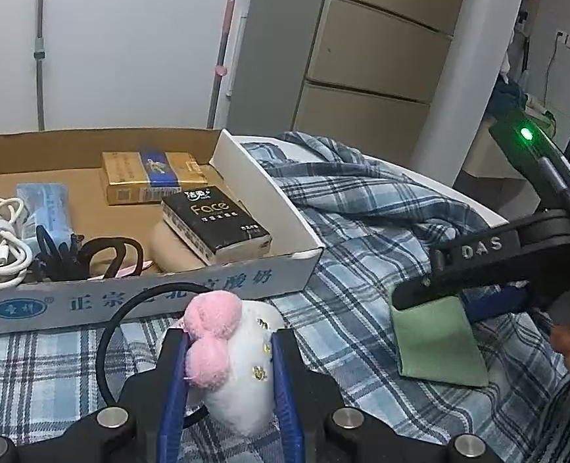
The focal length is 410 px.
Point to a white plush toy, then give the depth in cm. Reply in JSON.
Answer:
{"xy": [244, 385], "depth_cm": 10.8}

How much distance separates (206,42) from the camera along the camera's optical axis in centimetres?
129.5

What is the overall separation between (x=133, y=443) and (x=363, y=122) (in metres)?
1.222

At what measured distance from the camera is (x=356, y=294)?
11.88 inches

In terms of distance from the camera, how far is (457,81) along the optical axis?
4.670ft

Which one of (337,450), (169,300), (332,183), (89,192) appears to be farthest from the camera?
(332,183)

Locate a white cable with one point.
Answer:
[1,240]

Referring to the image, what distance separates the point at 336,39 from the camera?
98.3 cm

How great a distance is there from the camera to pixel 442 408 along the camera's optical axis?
22.8cm

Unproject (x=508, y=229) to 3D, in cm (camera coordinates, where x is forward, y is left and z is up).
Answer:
(18.3, -11.4, 0.1)

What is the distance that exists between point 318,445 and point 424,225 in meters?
0.346

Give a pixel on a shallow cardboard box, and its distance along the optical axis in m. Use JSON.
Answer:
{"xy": [89, 306], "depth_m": 0.198}

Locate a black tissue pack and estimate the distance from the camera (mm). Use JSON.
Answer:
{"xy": [218, 220], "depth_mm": 259}

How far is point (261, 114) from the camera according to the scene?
50.57 inches

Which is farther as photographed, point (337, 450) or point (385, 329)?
point (385, 329)

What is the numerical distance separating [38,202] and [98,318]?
3.78 inches

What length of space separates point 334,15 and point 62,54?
85.0 cm

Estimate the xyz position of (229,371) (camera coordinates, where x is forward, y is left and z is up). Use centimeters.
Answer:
(10.8, 1.5, -4.0)

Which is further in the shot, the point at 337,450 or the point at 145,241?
the point at 145,241

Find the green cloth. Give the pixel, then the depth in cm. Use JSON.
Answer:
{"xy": [438, 345], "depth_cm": 27.0}

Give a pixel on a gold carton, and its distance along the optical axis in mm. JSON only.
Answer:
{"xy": [152, 177], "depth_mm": 317}

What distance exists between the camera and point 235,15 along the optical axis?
1.289 meters

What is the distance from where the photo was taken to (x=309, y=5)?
97.6 cm
